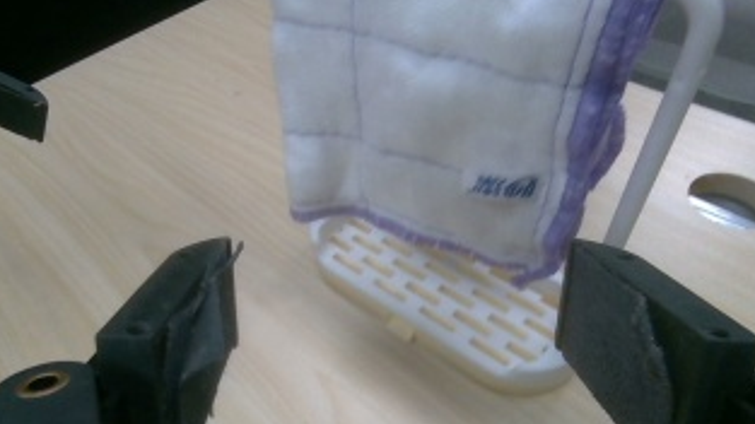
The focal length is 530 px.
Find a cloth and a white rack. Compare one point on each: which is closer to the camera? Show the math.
Cloth: at (454, 49), depth ≈ 16.1 cm
White rack: at (449, 304), depth ≈ 28.5 cm
Depths: 16.1 < 28.5
Closer to the camera: cloth
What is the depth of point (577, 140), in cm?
15.8
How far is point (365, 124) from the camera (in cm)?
20.3
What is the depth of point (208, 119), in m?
0.45
